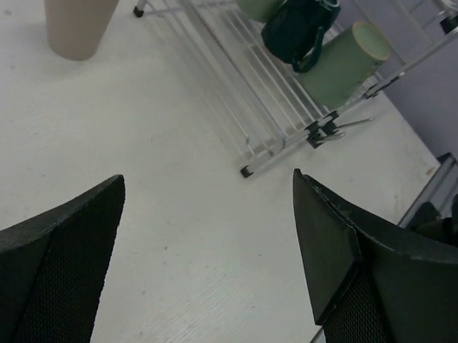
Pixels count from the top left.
- Relative to the sage green cup, is the gripper on the left side? Reply YES or NO.
= YES
- in the image, relative to the dark teal mug, is the dish rack near [220, 74] left or right?
= left
- do the fingertips overshoot the dark teal mug when the gripper goes 30 centimeters forward? Reply YES or NO.
= NO
- Which direction on screen, down or up, brings the dark teal mug to the dish rack near [220, 74]?
= down
